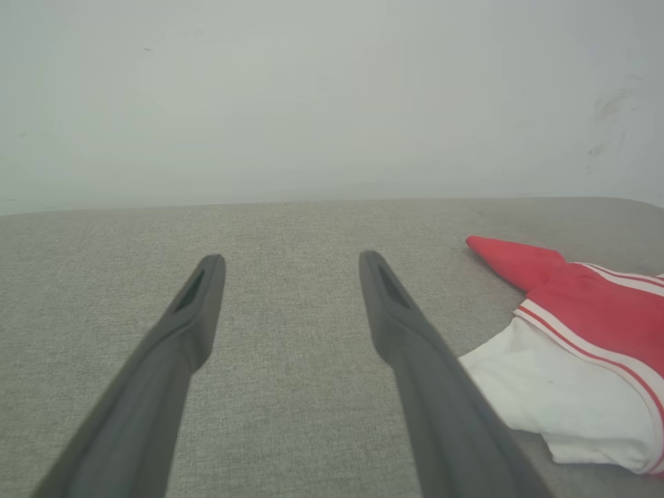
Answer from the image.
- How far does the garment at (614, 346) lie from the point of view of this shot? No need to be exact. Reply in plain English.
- Roughly 23 cm from the viewpoint.
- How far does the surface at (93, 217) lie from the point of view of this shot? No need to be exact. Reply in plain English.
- Roughly 38 cm from the viewpoint.
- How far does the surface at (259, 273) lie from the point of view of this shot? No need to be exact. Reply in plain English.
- Roughly 30 cm from the viewpoint.
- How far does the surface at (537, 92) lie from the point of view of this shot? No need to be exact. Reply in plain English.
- Roughly 62 cm from the viewpoint.
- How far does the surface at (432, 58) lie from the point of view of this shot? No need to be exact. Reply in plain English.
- Roughly 54 cm from the viewpoint.
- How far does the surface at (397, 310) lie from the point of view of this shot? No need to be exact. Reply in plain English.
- Roughly 8 cm from the viewpoint.
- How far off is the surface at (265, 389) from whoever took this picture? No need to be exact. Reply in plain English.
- It's roughly 21 cm from the lens.
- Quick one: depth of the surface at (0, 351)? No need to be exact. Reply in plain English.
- I'd estimate 21 cm.
